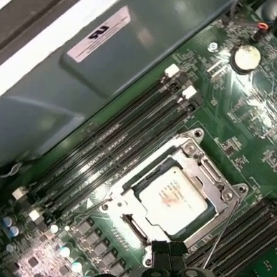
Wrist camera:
1. Could you tell me how far apart the cpu cover at pixel (210, 170) and point (272, 24) really are? (Unit: inches)
My estimate is 5.2 inches.
2. dist point (66, 246) to the locking lever at pixel (220, 235)? (Unit: inches)
Just about 4.8 inches.
3. From this vantage point, how far off is the cpu cover at pixel (210, 170)? (Unit: inches)
That's 8.5 inches.
4. Now determine: point (272, 24) or point (68, 4), which is farther from the camera?
Point (272, 24) is deeper.
